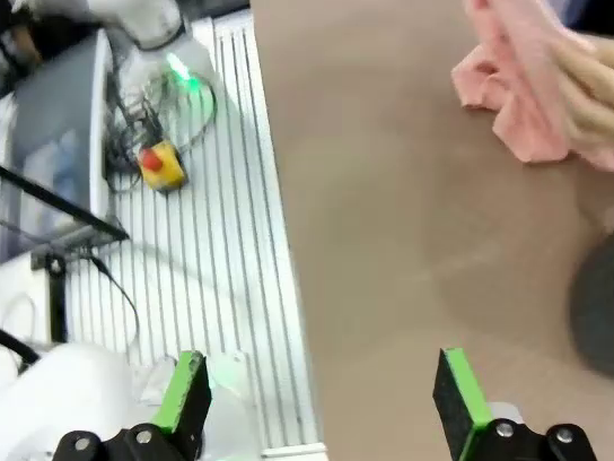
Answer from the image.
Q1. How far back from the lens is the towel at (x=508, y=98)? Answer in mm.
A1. From the lens, the towel at (x=508, y=98) is about 571 millimeters away.

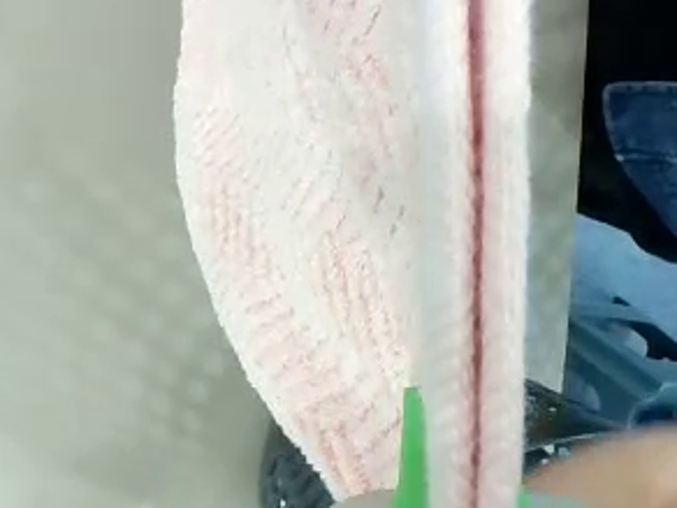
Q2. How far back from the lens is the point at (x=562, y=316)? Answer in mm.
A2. From the lens, the point at (x=562, y=316) is about 598 millimeters away.

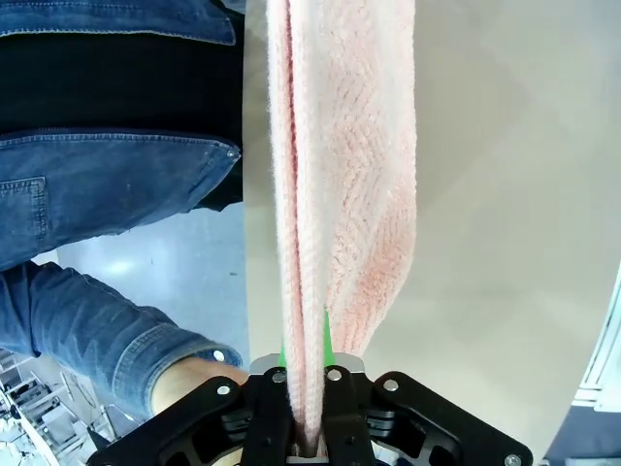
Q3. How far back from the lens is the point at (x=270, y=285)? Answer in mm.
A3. From the lens, the point at (x=270, y=285) is about 597 millimeters away.

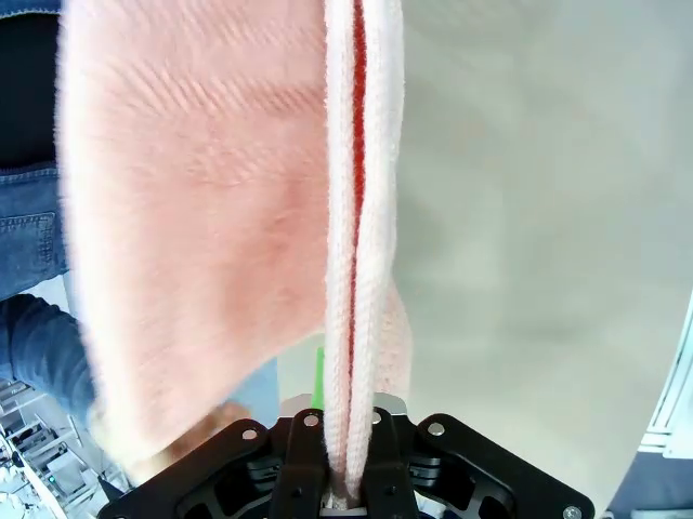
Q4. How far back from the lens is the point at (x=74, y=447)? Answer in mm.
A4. From the lens, the point at (x=74, y=447) is about 3620 millimeters away.

